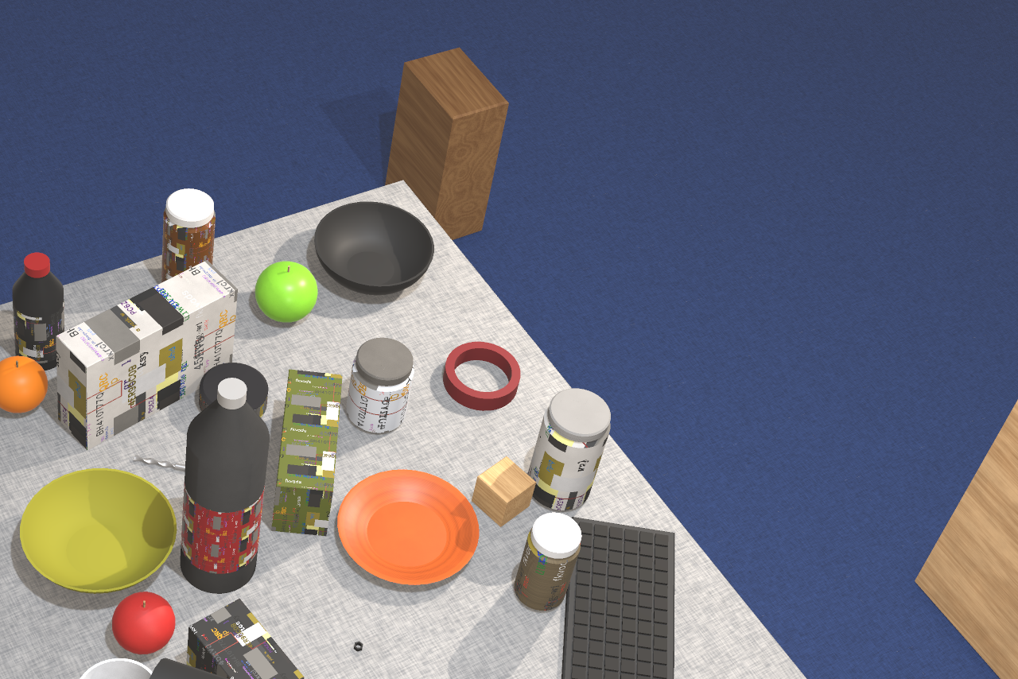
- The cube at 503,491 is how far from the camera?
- 7.1 ft
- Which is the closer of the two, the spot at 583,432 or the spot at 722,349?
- The spot at 583,432
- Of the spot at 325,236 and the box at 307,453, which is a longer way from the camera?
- The spot at 325,236
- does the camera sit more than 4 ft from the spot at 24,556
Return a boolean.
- True
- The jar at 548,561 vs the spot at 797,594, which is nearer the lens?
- The jar at 548,561
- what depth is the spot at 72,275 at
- 11.6 ft
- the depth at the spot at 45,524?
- 6.8 ft
